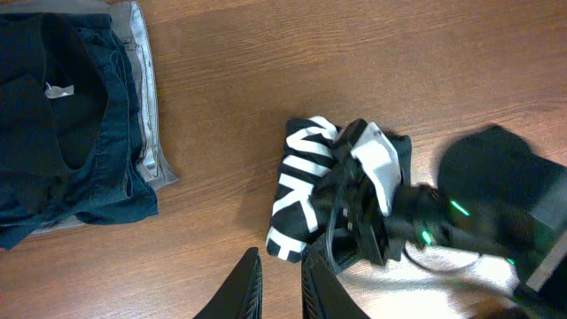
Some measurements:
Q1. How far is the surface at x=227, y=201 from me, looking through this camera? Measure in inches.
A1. 16.8

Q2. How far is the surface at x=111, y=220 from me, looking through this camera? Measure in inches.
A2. 13.9

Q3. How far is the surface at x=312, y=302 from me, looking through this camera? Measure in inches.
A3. 2.8

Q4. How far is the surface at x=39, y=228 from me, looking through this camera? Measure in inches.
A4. 14.2

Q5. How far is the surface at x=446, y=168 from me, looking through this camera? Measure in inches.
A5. 7.5

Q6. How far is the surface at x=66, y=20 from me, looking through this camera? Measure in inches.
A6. 12.5

